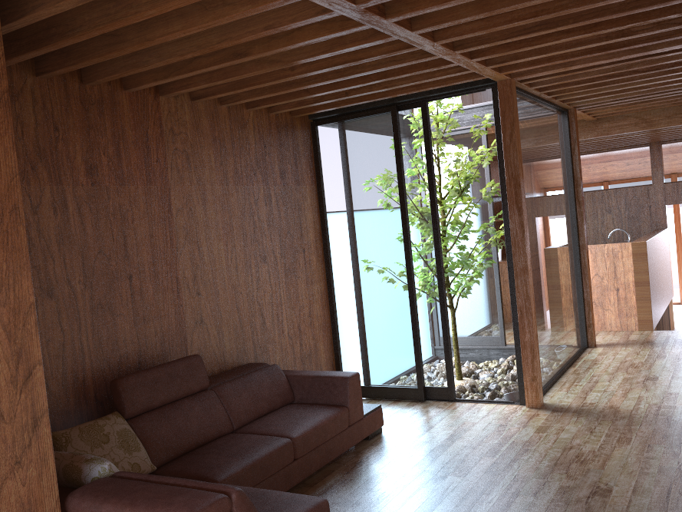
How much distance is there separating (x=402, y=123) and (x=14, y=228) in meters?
3.42

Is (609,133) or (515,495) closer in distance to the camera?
(515,495)

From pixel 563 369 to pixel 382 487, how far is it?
270cm

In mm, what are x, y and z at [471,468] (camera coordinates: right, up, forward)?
(724, -1179, 3770)

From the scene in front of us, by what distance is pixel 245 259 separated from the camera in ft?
15.4

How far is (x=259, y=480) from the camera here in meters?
3.39

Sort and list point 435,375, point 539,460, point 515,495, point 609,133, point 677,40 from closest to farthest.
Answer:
1. point 515,495
2. point 539,460
3. point 677,40
4. point 435,375
5. point 609,133

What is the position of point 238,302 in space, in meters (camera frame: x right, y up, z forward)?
(-0.69, -0.32, 4.59)

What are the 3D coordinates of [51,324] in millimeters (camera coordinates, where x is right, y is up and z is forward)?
(-1425, -336, 3339)

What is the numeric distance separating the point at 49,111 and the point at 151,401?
5.12 feet

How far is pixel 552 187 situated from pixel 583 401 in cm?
192

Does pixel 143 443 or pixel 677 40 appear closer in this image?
pixel 143 443

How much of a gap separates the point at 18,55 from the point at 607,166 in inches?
329

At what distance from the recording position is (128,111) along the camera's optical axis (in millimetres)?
3859

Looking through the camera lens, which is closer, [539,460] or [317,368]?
[539,460]

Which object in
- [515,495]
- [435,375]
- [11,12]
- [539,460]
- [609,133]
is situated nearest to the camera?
[11,12]

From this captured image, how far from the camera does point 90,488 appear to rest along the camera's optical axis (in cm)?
245

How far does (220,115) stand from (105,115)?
3.22 feet

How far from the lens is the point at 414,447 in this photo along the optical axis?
13.8 feet

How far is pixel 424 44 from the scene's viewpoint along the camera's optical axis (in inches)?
138

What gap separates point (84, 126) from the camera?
11.8 feet

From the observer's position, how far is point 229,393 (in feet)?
13.1

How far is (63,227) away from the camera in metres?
3.44
